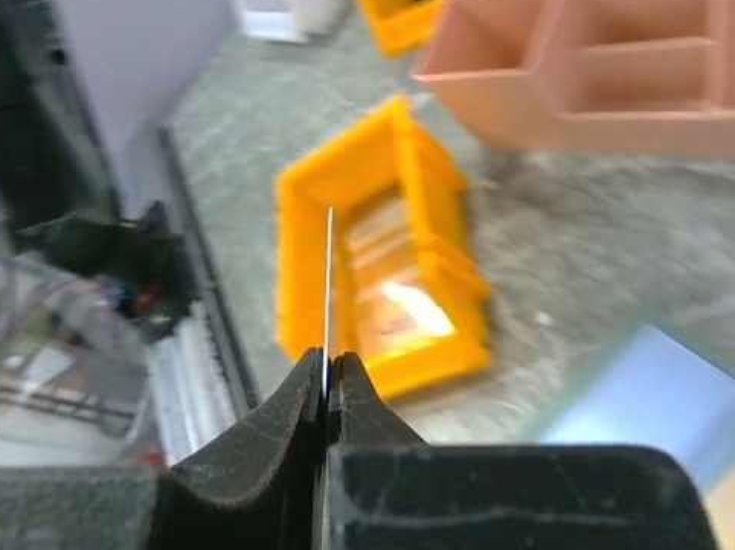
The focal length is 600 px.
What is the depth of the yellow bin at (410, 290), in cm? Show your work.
True size ~ 18.3 cm
Opposite edges: (344, 133), (401, 392)
Apparent size = sqrt((401 - 344)**2 + (392 - 133)**2) = 265 px
Depth = focal length * true size / apparent size = 600 * 18.3 / 265 = 41.4 cm
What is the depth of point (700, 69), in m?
0.305
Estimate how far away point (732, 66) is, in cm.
29.0
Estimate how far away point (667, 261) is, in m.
0.326
